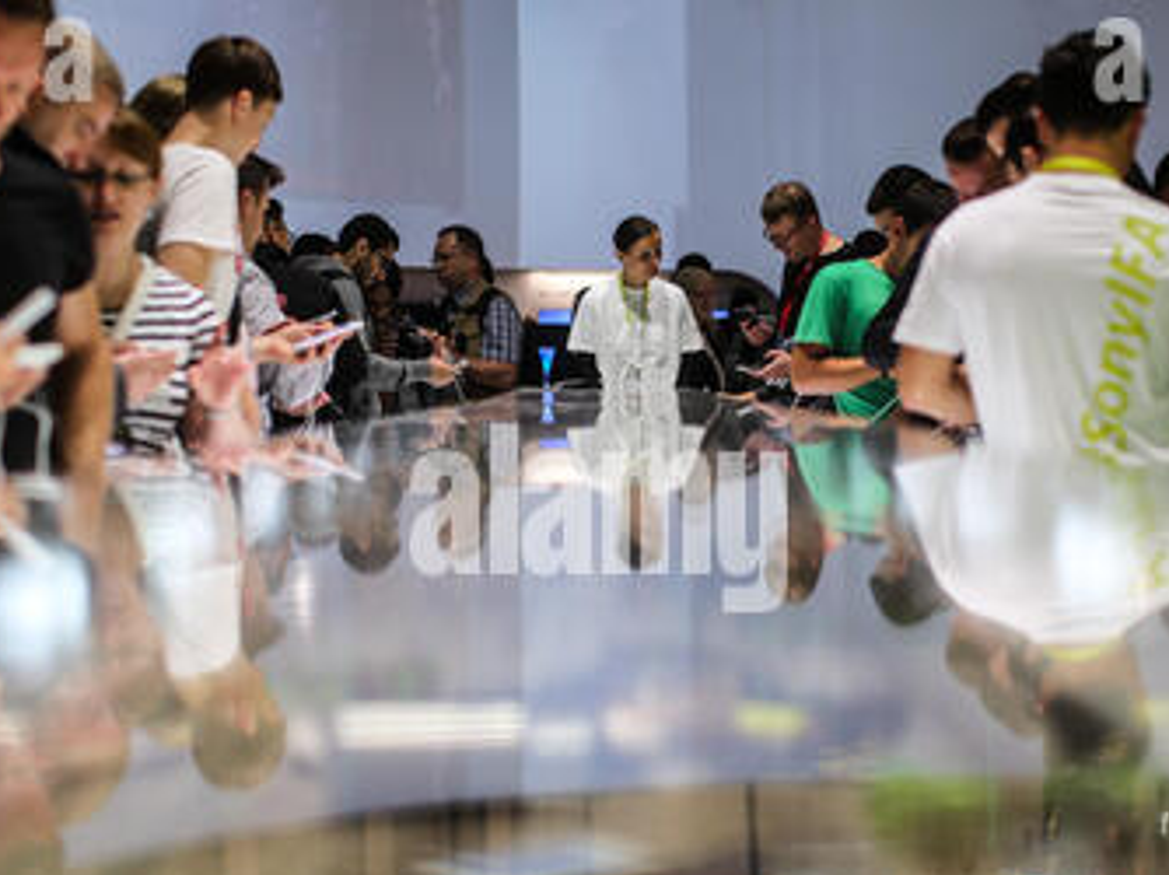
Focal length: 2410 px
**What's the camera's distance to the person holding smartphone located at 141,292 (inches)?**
About 184.4in from the camera.

